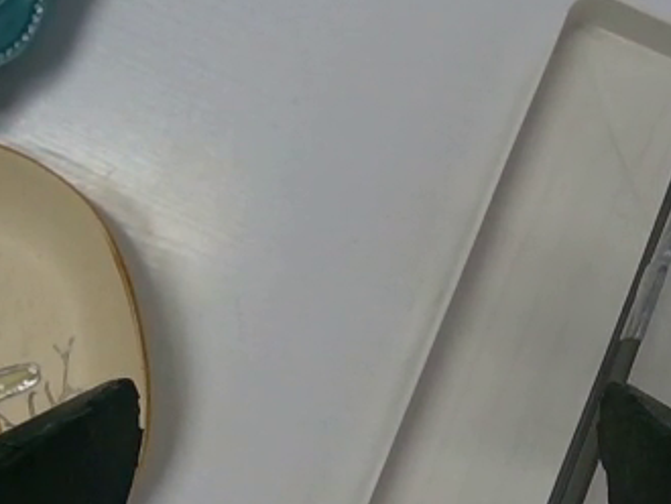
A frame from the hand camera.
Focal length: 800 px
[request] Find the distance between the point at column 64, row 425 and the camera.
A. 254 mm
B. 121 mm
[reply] B
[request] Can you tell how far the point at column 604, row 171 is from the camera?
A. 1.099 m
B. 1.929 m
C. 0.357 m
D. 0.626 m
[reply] C
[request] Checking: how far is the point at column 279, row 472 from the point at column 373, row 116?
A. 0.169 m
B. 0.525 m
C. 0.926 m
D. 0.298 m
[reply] A
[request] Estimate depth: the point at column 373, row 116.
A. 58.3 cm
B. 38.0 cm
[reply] B
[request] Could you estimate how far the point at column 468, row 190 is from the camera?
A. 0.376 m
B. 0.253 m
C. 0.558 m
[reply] A
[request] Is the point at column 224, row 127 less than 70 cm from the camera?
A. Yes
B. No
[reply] A
